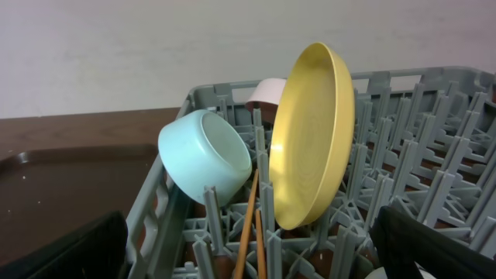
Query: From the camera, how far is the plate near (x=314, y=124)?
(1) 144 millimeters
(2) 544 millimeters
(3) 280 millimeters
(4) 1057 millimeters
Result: (3) 280 millimeters
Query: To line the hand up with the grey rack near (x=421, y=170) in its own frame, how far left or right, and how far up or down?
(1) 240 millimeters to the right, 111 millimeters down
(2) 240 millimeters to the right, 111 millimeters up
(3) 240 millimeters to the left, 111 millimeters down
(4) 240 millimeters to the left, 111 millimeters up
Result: (1) 240 millimeters to the right, 111 millimeters down
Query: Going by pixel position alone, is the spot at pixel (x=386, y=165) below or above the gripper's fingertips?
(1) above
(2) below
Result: (1) above
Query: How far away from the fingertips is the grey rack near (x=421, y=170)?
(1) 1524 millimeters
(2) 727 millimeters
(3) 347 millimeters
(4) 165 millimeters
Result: (3) 347 millimeters
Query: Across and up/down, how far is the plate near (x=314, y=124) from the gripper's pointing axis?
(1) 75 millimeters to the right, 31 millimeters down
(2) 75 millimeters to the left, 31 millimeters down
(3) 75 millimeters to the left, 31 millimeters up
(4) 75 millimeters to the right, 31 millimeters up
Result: (1) 75 millimeters to the right, 31 millimeters down
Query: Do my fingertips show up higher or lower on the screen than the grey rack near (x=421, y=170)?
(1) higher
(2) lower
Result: (2) lower
